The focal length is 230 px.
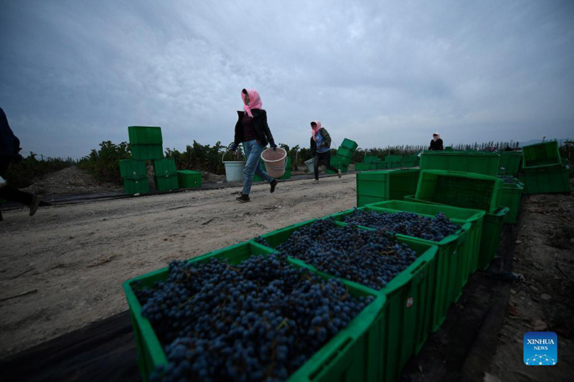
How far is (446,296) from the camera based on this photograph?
1.69 m

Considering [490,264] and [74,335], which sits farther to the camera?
[490,264]

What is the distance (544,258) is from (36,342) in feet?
15.8

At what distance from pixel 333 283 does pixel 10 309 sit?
8.36ft

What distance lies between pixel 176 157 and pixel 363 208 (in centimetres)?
1224

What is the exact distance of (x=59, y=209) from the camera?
16.6 feet

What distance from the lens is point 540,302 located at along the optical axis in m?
1.91

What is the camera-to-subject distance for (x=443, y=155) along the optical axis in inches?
165

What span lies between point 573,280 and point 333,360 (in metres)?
3.01

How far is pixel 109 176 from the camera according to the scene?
379 inches

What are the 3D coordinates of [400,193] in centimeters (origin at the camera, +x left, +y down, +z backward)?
(-190, 5, -380)

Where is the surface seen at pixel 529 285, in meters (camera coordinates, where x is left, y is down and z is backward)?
(-2.30, 0.90, -2.16)

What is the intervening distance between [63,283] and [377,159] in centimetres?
2204

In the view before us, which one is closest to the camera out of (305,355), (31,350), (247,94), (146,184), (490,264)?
(305,355)

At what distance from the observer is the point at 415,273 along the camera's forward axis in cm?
116

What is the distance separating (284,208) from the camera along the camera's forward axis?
4730mm

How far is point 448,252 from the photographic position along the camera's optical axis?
157 cm

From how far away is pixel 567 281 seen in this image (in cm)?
218

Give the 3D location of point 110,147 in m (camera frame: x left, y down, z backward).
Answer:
(7.99, -1.99, -10.34)

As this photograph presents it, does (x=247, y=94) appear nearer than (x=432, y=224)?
No

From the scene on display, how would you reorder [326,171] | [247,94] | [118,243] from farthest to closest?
[326,171], [247,94], [118,243]

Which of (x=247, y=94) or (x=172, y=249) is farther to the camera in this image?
(x=247, y=94)

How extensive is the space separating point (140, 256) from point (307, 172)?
13.7 meters
